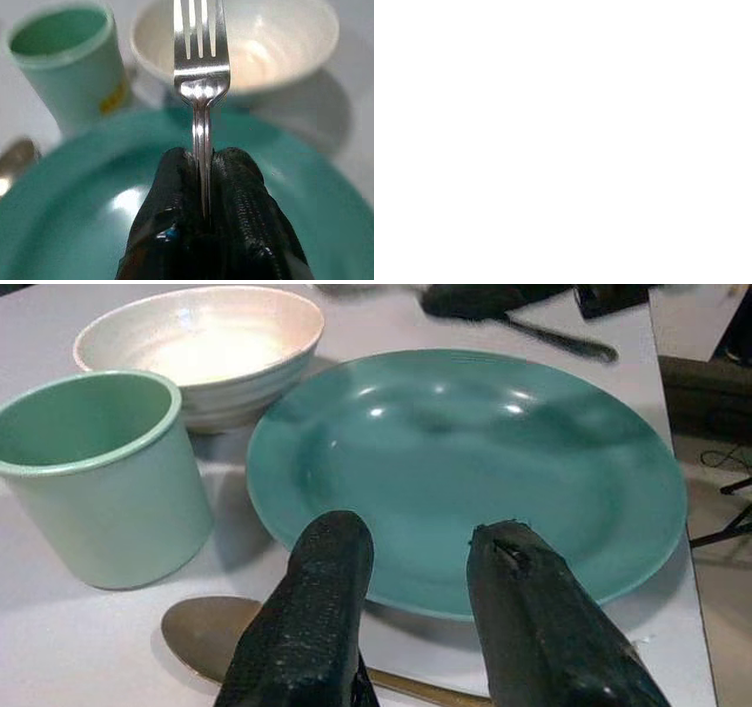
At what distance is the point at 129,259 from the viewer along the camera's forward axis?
2.34 inches

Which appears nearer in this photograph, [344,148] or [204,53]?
[204,53]

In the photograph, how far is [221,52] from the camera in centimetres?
12.7

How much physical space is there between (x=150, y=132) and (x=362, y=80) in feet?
0.67

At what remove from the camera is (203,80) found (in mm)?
120

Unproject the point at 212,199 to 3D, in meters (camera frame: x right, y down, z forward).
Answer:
(0.007, 0.017, 0.083)

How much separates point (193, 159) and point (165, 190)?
26mm

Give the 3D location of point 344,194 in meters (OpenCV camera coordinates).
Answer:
(0.091, 0.032, 0.167)

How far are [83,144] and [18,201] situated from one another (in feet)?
0.18

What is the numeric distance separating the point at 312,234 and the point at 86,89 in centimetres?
18.2

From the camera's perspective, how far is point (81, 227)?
0.618ft

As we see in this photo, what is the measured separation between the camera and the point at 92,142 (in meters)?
0.20

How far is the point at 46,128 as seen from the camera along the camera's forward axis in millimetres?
261

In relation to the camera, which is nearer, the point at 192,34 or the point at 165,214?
the point at 165,214

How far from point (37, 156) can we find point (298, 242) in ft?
0.74

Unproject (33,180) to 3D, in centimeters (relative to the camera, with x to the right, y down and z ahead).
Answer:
(-10.4, 2.7, 19.0)

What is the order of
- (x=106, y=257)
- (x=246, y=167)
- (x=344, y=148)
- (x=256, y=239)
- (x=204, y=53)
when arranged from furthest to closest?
1. (x=344, y=148)
2. (x=106, y=257)
3. (x=204, y=53)
4. (x=246, y=167)
5. (x=256, y=239)

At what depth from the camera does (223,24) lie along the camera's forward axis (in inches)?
5.07

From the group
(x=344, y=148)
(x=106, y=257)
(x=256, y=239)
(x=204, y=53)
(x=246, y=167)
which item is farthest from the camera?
(x=344, y=148)

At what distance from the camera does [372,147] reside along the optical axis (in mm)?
219

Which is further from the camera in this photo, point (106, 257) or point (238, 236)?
point (106, 257)

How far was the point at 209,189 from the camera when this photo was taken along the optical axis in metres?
0.09

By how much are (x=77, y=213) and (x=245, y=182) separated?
0.15 metres
